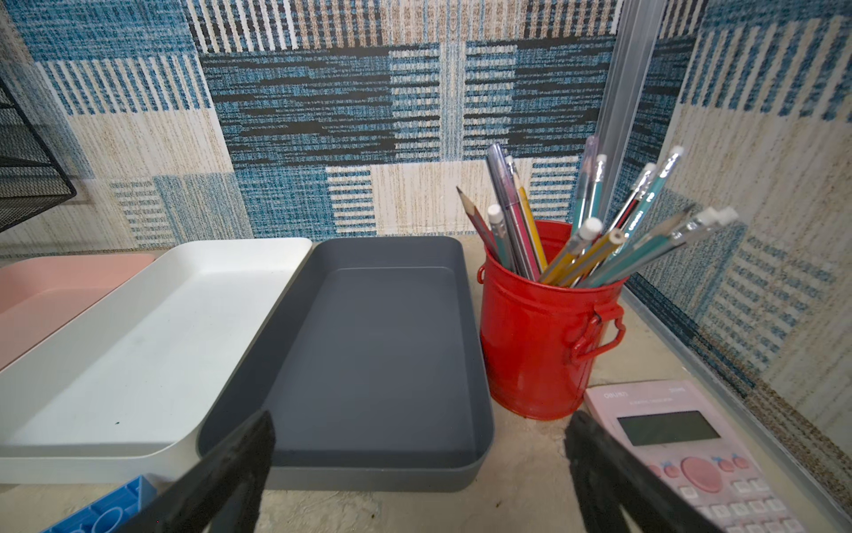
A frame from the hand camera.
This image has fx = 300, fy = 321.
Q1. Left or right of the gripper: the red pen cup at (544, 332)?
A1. right

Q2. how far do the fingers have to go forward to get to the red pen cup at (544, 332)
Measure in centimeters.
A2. 8.9

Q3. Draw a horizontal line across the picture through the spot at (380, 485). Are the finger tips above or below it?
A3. above

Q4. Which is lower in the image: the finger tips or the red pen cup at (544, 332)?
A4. the finger tips

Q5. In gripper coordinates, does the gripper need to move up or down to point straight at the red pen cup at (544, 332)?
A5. down

